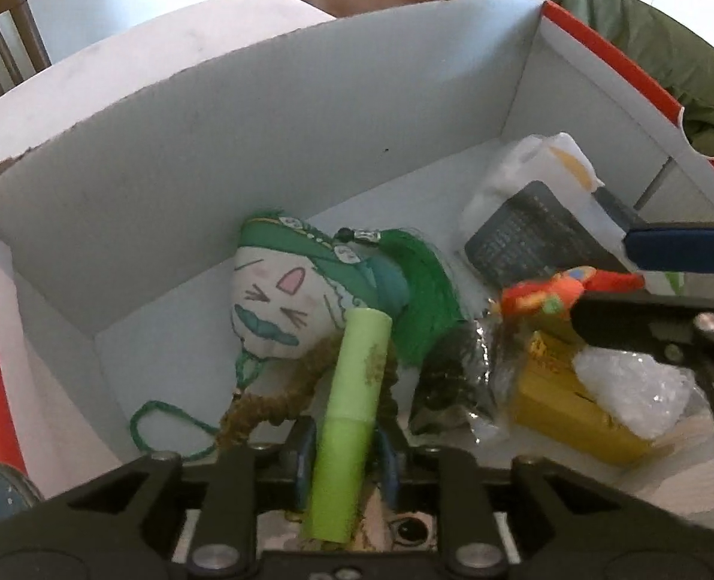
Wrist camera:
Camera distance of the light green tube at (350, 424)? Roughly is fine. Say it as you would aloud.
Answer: One hundred thirty-six millimetres
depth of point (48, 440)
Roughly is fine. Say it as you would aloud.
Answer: Ninety-eight millimetres
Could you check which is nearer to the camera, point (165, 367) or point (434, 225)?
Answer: Point (165, 367)
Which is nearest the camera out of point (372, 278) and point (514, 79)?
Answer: Point (372, 278)
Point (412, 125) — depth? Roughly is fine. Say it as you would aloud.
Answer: Two hundred twenty-three millimetres
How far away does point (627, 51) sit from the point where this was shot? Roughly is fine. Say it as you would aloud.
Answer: Four hundred thirty-six millimetres
